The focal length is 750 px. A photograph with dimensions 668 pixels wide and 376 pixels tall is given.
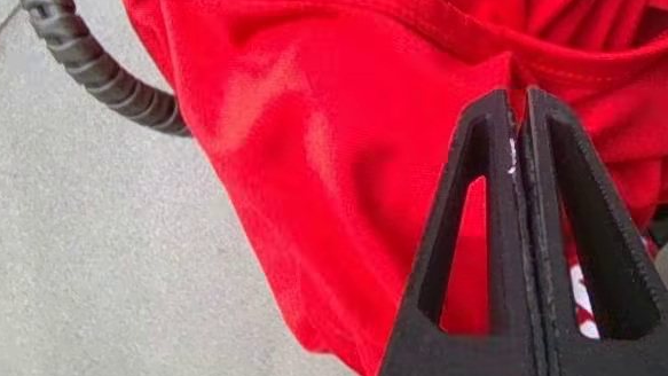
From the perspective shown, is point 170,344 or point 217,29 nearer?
point 217,29

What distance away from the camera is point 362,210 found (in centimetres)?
19.2

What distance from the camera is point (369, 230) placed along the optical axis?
19.1 cm

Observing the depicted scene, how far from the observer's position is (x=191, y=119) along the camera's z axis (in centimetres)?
21.2

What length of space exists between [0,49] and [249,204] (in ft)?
1.622

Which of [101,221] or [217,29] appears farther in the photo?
[101,221]

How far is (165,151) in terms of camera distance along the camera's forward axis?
0.659 meters

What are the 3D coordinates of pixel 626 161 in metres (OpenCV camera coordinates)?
(0.092, -0.008, 0.225)

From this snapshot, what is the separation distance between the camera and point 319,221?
202mm

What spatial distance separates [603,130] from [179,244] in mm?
528

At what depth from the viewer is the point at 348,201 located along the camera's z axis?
19.1 cm

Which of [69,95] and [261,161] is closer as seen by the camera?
[261,161]

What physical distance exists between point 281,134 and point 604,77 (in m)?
0.096

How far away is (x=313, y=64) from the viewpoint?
190 millimetres

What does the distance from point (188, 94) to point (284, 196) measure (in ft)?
0.126

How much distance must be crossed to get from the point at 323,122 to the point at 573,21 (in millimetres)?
80

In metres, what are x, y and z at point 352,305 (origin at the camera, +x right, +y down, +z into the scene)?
(0.005, 0.030, 0.199)

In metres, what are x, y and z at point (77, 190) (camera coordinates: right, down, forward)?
(-0.216, 0.001, 0.677)

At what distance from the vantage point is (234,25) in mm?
197

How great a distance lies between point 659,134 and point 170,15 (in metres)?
0.149

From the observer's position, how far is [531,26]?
20.7 centimetres
